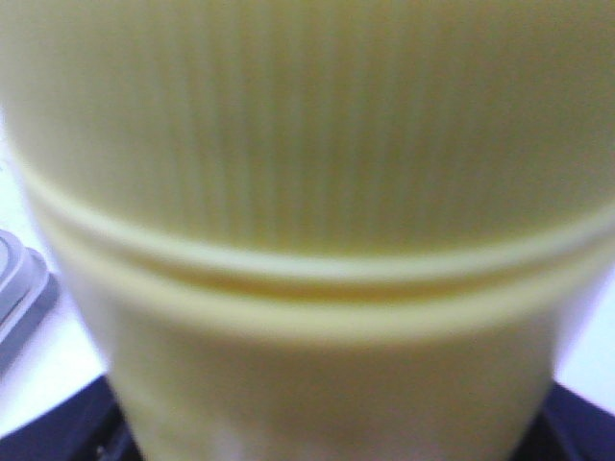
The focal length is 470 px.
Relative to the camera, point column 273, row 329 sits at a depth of 11 cm.
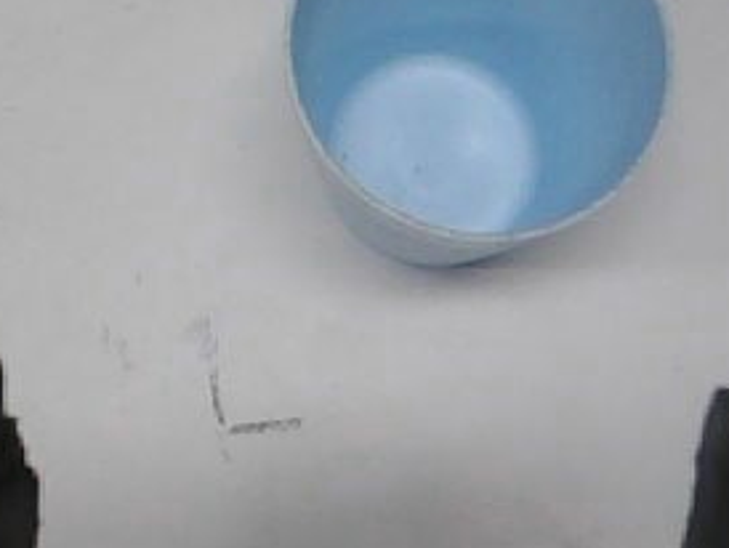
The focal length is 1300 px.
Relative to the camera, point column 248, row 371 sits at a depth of 32 cm.
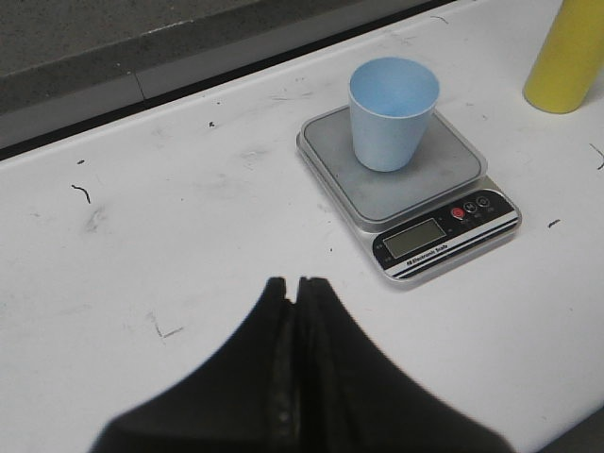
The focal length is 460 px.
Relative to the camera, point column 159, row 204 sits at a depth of 47 cm.
